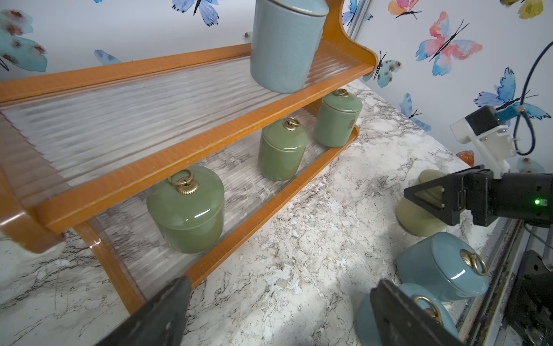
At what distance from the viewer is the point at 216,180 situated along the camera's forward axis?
216 mm

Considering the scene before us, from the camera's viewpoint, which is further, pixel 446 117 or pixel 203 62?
pixel 446 117

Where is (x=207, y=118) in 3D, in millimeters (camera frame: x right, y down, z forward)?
(-71, -53, 191)

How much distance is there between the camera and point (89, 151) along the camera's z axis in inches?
5.68

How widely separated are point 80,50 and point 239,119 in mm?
436

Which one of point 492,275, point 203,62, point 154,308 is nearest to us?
point 154,308

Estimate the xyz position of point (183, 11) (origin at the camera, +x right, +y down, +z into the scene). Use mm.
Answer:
(-211, -340, 428)

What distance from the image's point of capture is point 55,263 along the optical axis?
0.218m

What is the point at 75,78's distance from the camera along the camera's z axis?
17.2cm

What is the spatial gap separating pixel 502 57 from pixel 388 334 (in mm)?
757

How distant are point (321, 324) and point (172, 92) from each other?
305mm

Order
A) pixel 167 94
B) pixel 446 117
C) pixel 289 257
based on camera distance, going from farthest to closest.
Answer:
1. pixel 446 117
2. pixel 289 257
3. pixel 167 94

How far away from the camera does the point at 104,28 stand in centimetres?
37.7

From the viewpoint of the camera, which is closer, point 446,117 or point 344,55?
point 344,55

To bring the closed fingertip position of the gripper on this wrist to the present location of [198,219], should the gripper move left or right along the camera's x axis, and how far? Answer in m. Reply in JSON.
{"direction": "left", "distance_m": 0.078}

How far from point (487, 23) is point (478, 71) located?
105mm

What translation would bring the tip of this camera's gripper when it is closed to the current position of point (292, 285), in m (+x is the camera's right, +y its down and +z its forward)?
(0.017, 0.086, 0.164)

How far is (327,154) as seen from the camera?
15.61 inches

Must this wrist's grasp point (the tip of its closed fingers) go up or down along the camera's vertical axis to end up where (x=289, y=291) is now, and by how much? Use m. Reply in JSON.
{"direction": "down", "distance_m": 0.090}

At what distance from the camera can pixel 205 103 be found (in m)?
0.206

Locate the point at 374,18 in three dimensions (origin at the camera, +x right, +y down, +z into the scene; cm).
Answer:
(34.7, -53.8, 70.5)

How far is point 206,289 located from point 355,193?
0.972ft

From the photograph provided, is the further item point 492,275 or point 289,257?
point 492,275

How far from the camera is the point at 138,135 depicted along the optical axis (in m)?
0.163

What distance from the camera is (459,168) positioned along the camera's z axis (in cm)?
51.5

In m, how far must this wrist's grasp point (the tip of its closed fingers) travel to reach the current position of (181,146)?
0.122

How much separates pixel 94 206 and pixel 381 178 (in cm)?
45.5
